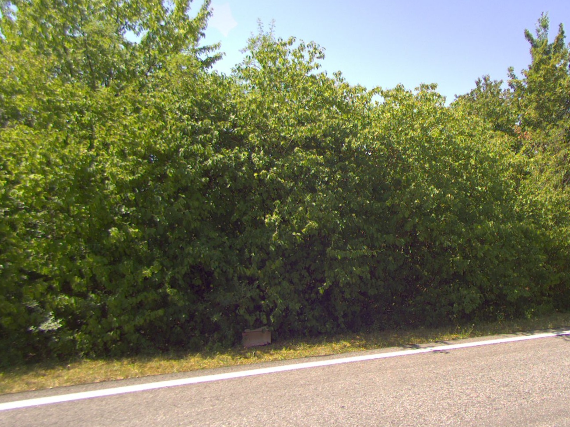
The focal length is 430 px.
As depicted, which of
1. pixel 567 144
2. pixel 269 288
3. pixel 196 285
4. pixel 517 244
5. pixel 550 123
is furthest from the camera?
pixel 550 123

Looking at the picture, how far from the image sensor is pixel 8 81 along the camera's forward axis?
6.44 meters

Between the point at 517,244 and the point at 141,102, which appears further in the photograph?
the point at 517,244

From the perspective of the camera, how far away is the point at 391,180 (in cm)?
721

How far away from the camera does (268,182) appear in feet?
21.5

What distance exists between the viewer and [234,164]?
6.54m

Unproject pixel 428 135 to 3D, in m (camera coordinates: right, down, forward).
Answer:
(2.66, -1.39, 7.73)

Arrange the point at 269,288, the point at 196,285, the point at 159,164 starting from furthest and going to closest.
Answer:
the point at 196,285 → the point at 159,164 → the point at 269,288

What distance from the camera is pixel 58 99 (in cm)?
669

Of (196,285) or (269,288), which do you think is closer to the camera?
(269,288)

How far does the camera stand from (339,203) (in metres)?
6.76

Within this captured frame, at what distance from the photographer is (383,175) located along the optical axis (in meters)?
7.41

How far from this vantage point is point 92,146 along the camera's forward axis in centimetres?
632

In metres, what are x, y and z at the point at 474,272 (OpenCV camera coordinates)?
(3.28, 0.97, 7.11)

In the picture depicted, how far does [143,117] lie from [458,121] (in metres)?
5.74

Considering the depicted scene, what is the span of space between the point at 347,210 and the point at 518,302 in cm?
491

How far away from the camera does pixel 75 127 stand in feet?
21.6

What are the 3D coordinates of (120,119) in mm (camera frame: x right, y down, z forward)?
(-2231, -1234, 6242)

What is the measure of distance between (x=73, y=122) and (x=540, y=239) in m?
8.92

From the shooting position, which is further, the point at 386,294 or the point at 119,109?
the point at 386,294

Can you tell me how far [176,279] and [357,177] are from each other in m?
3.15

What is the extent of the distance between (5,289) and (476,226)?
6.48 m

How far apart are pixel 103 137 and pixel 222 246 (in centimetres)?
215
